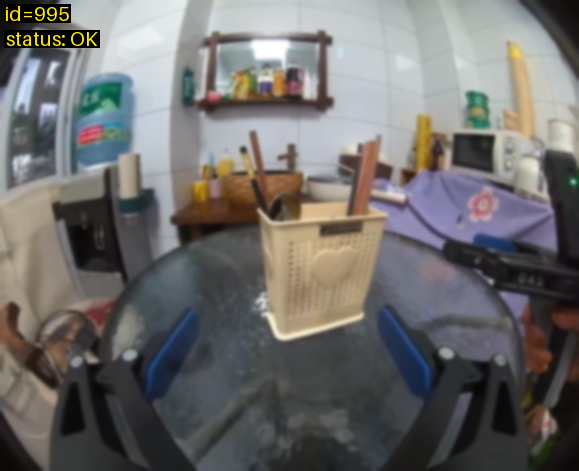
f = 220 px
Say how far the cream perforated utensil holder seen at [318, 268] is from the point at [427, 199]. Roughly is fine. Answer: approx. 0.95 m
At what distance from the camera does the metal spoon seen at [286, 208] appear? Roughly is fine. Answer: approx. 0.26 m
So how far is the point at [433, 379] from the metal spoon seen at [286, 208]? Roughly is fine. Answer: approx. 0.23 m
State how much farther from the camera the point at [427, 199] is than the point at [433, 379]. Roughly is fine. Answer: approx. 0.85 m
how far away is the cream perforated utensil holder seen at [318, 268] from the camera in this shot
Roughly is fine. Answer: approx. 0.24 m
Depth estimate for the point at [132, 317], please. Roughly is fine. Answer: approx. 0.28 m
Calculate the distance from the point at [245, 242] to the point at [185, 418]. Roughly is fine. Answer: approx. 0.47 m
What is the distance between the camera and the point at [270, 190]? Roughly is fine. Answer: approx. 0.88 m
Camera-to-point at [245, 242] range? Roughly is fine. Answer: approx. 0.58 m
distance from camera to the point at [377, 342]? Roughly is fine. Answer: approx. 0.25 m
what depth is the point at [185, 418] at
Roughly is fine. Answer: approx. 0.15 m
